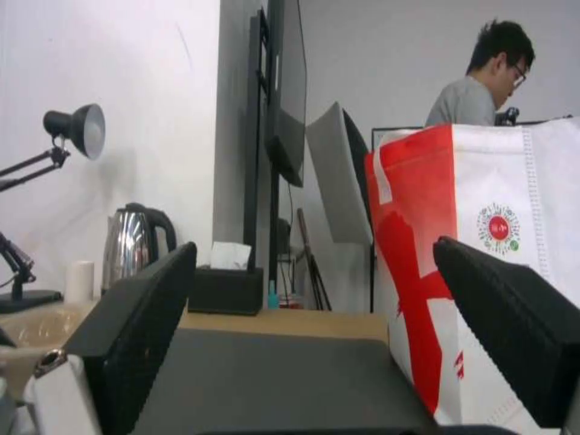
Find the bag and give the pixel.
column 501, row 182
